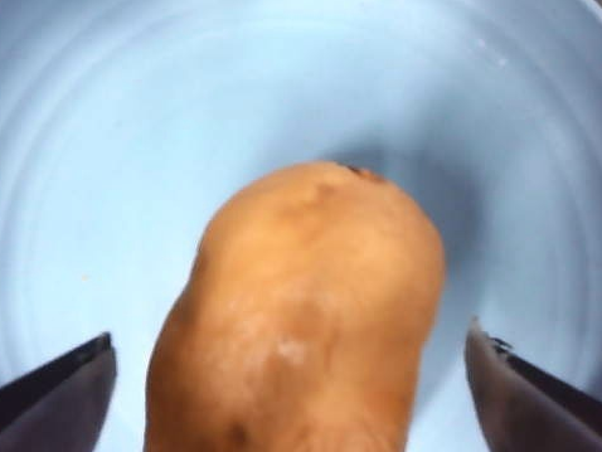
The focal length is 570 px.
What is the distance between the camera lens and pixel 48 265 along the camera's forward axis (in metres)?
0.159

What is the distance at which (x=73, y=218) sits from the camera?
15.8cm

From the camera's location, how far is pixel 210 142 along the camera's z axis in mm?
157

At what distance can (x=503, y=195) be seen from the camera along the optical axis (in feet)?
0.495

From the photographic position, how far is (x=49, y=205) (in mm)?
157

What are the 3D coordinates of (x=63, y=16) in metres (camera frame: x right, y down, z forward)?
(-0.059, -0.052, 0.143)

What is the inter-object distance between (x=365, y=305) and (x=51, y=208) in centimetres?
9.8

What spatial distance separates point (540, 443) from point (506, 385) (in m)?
0.013

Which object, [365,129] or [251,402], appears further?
[365,129]

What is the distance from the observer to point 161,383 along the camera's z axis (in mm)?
108

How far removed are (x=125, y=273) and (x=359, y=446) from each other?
0.087m

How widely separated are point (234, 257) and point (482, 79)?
0.083m

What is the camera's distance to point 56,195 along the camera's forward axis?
0.514 ft

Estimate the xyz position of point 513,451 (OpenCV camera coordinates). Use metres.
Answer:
(0.041, 0.044, 0.111)

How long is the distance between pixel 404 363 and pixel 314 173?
4.2cm

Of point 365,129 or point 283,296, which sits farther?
point 365,129

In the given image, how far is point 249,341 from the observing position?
10.4cm

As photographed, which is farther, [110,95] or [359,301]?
[110,95]

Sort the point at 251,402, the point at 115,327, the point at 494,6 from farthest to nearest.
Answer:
the point at 115,327
the point at 494,6
the point at 251,402

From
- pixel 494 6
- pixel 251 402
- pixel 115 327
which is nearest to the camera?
pixel 251 402

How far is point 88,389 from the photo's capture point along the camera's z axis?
0.370 feet

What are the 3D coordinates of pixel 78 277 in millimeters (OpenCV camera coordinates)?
(-63, 15, 160)

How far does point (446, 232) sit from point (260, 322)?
68 mm
